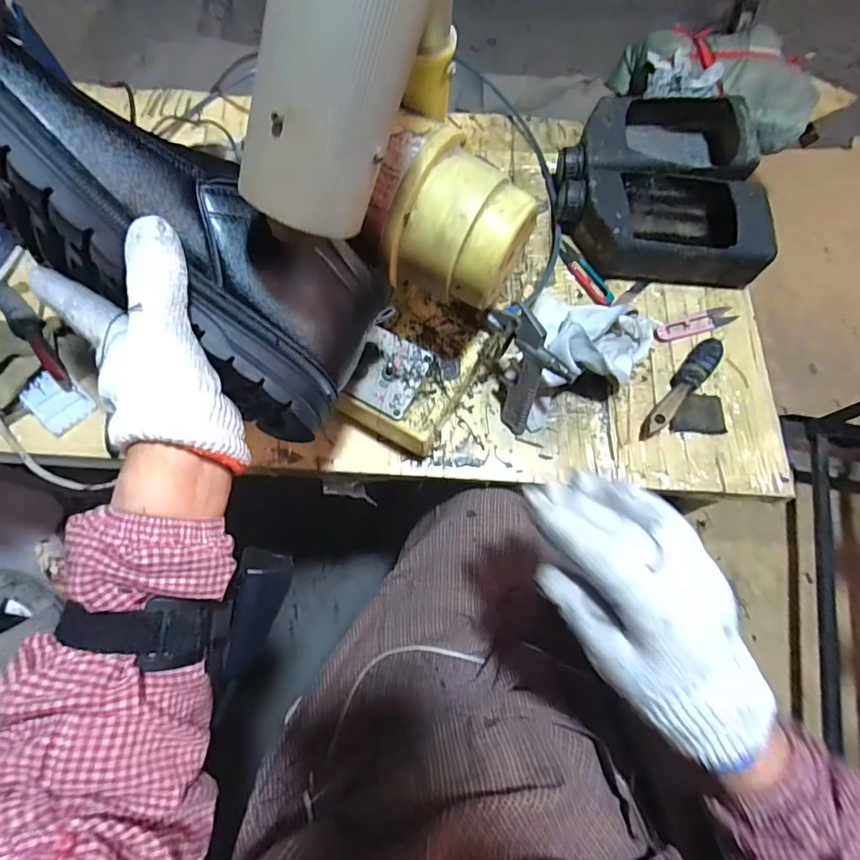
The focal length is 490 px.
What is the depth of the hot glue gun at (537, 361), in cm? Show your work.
Opposite edges: (522, 303), (515, 435)
Physical span ≈ 12.8 cm
Apparent span = √((522 − 515)² + (435 − 303)²) = 132 px
Distance = focal length × physical span / apparent span = 490 × 12.8 / 132 = 47.5 cm
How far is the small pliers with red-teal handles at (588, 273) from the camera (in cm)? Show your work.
Opposite edges: (559, 244), (610, 305)
Physical span ≈ 9.2 cm
Apparent span = √((610 − 559)² + (305 − 244)²) = 80 px
Distance = focal length × physical span / apparent span = 490 × 9.2 / 80 = 56.4 cm
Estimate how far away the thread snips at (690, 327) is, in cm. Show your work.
Opposite edges: (656, 340), (737, 315)
Physical span ≈ 9.7 cm
Apparent span = √((737 − 656)² + (340 − 315)²) = 85 px
Distance = focal length × physical span / apparent span = 490 × 9.7 / 85 = 55.9 cm
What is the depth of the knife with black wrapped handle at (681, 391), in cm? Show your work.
Opposite edges: (718, 339), (641, 441)
Physical span ≈ 13.5 cm
Apparent span = √((718 − 641)² + (441 − 339)²) = 128 px
Distance = focal length × physical span / apparent span = 490 × 13.5 / 128 = 51.7 cm
